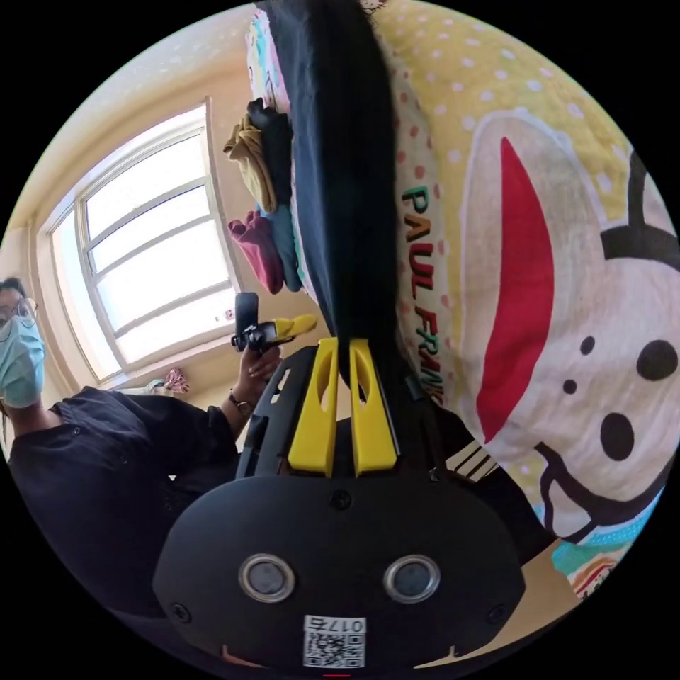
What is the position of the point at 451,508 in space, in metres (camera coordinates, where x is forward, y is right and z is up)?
(0.040, 0.031, -0.045)

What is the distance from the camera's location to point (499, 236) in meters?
0.053

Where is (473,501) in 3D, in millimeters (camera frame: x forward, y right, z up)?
(41, 39, -45)

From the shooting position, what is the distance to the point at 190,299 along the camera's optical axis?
3.836ft

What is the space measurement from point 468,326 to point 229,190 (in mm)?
1319

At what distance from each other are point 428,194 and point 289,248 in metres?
0.484

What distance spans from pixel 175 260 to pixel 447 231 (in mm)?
1620

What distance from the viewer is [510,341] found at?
2.50 inches

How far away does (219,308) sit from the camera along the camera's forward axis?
4.221 feet

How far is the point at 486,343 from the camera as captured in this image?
75 millimetres

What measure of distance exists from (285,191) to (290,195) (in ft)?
0.052

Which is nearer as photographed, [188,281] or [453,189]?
[453,189]

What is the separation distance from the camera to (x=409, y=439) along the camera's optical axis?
0.216 ft

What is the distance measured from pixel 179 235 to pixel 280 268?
3.739 ft

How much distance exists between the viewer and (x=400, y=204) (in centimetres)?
9.1

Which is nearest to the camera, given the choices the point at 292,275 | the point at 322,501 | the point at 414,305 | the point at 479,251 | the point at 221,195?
the point at 322,501

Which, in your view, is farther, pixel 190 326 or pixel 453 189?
pixel 190 326

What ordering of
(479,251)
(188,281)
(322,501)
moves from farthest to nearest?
(188,281), (479,251), (322,501)

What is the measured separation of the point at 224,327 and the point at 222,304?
0.173 meters

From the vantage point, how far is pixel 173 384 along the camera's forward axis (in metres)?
1.109

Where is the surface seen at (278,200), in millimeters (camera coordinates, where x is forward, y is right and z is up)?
(375, -150, 344)

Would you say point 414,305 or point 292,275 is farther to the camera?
point 292,275

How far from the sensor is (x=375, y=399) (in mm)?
81
